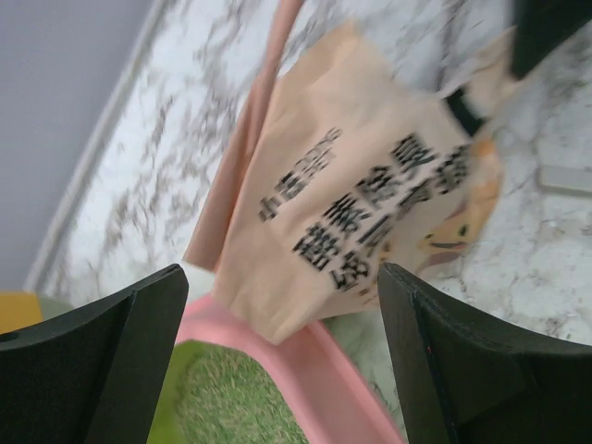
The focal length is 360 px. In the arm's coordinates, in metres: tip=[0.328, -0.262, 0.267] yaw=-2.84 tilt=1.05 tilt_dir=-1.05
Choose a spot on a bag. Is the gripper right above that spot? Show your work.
Bag: pixel (361, 175)
Where the gripper would land: (326, 273)
Error right in the image ≈ 0.022 m
Error up in the image ≈ 0.056 m
Image right, in the arm's axes = (cos(yaw), sin(yaw)) = (cos(-2.84), sin(-2.84)) = (-0.955, -0.297)
Image up, in the arm's axes = (-sin(yaw), cos(yaw)) = (0.297, -0.955)
Move = error right × image right + error up × image up = 0.022 × (-0.955, -0.297) + 0.056 × (0.297, -0.955) = (-0.004, -0.060) m
Target = tip + move = (0.328, -0.262) + (-0.004, -0.060) = (0.324, -0.322) m
Distance to move = √((-0.004)² + (-0.060)²) = 0.060 m
Lined up (within 0.02 m)? 0.060 ≥ 0.02, so no
